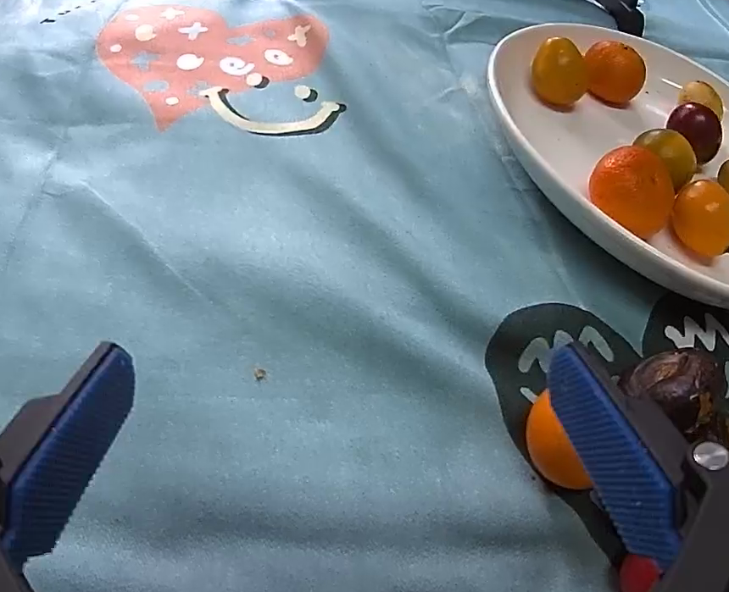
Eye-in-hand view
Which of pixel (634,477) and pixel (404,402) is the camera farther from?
That would be pixel (404,402).
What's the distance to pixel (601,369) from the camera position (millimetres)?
That's 102mm.
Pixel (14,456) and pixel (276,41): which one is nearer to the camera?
Pixel (14,456), by the look of it.
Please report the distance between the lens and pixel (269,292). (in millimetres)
Pixel (269,292) sits about 200mm away.
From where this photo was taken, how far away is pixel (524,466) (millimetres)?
Approximately 173mm.
